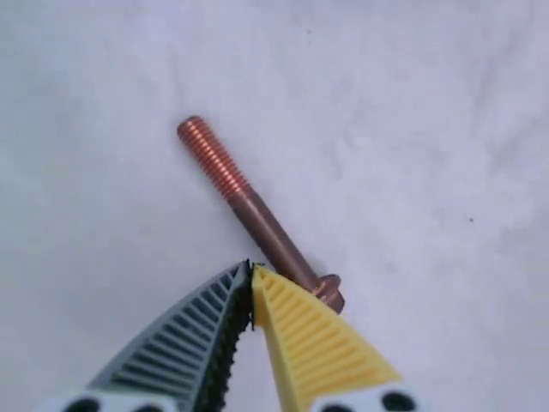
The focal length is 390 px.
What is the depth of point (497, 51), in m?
0.113
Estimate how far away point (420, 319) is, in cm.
13.2
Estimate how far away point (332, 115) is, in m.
0.121
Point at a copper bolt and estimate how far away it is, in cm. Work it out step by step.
Location: (249, 206)
Edge pixels: (179, 124), (340, 312)
Size in pixels = √((340 − 179)² + (312 − 124)²) = 248 px
Actual size ≈ 8.0 cm
Depth = focal length × actual size / size in pixels = 390 × 8.0 / 248 = 12.6 cm
